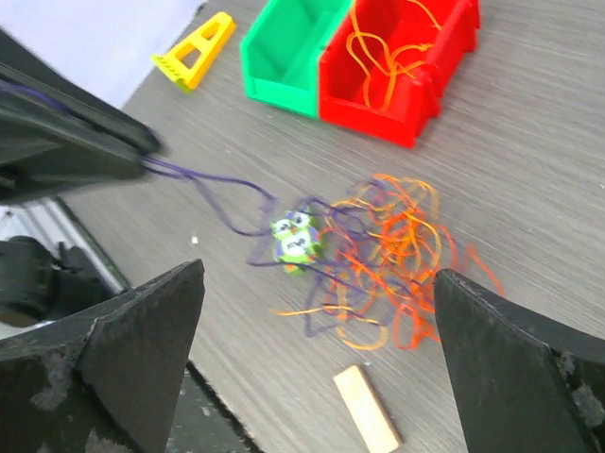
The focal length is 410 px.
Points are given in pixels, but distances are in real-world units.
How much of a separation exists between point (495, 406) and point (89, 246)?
0.61 metres

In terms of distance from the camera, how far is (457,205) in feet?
1.28

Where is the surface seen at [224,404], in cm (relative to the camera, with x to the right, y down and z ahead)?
(-8.1, 18.6, 42.8)

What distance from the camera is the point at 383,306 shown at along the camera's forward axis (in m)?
0.39

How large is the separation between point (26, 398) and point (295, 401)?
0.36 metres

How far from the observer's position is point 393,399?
35.6cm

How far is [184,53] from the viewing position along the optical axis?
26.23 inches

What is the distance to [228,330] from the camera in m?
0.46

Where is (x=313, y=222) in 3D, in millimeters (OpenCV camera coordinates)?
(12, -4, 443)

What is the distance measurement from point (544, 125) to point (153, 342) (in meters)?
0.40

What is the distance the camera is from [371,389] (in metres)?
0.36

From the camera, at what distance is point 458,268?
37.0 centimetres

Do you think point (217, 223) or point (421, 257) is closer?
point (421, 257)

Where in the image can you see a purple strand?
[206,179]

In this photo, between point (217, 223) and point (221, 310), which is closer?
point (221, 310)

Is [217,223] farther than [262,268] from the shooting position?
Yes

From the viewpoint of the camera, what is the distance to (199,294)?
148 millimetres

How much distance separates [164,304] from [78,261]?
21.46 inches
